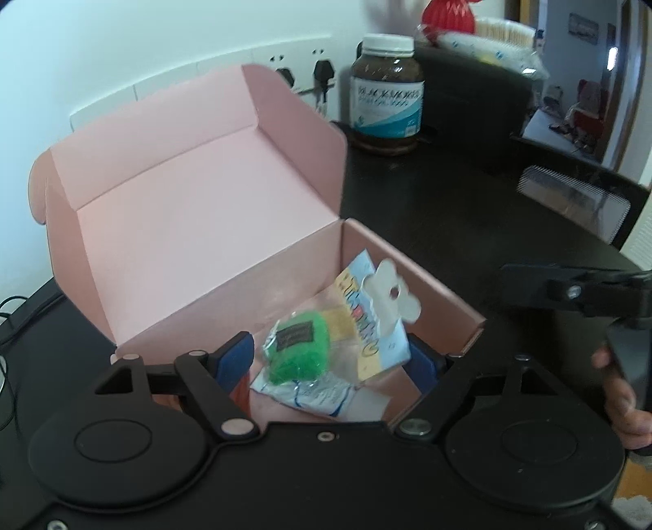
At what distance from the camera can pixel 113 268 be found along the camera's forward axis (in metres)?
0.16

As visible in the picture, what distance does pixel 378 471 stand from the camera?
4.7 cm

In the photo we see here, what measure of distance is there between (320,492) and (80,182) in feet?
0.77

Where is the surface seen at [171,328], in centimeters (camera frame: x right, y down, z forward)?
(-9.0, 3.7, 15.8)

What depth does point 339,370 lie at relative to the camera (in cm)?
17.3

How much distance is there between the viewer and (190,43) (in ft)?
0.90

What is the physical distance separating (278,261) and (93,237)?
0.426 ft

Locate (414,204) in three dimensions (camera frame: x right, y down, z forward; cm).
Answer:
(9.5, -6.5, 31.4)

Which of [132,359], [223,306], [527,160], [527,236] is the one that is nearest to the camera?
[132,359]

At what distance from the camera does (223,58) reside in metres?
0.32

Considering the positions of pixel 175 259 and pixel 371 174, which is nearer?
pixel 175 259

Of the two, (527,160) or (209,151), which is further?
(527,160)

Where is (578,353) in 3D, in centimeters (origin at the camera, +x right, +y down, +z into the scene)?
(20.6, 7.2, 17.7)

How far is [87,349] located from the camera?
200 millimetres

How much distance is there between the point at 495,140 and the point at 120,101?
18.98 inches

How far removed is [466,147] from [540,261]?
0.722ft

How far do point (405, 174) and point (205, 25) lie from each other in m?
0.33

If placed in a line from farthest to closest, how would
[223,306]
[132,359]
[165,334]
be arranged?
[223,306] > [165,334] > [132,359]

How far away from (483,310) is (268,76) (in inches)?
9.63

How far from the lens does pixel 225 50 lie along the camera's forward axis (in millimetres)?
314

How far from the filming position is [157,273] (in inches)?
6.35

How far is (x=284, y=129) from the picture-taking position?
20.2 cm

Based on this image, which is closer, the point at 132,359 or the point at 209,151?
the point at 132,359
